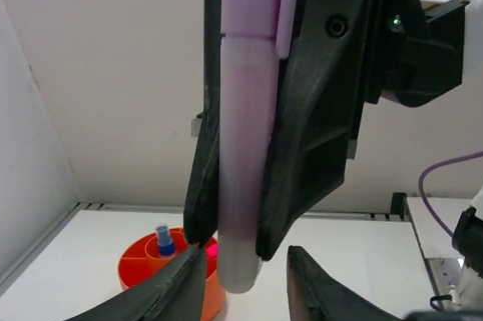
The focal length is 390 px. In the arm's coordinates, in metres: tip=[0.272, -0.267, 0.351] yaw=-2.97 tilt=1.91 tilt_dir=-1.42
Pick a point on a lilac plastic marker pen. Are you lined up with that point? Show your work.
Lilac plastic marker pen: at (258, 15)
Spot straight below the gripper: (244, 252)
Error right in the picture ~ 0.011 m
Error up in the picture ~ -0.010 m, after correcting for the viewing angle (in raw pixels, the point is above the landing spot)
Picture right, in the arm's axes = (cos(yaw), sin(yaw)) = (cos(-2.97), sin(-2.97)) = (-0.985, -0.171)
Picture up, in the arm's axes = (-sin(yaw), cos(yaw)) = (0.171, -0.985)
Move = error right * picture right + error up * picture up = 0.011 * (-0.985, -0.171) + (-0.010) * (0.171, -0.985) = (-0.013, 0.008) m
Target = tip + move = (0.272, -0.267) + (-0.013, 0.008) = (0.259, -0.259) m
Distance to move = sqrt((-0.013)**2 + 0.008**2) = 0.015 m
Lined up (within 0.02 m)? 0.015 < 0.02, so yes
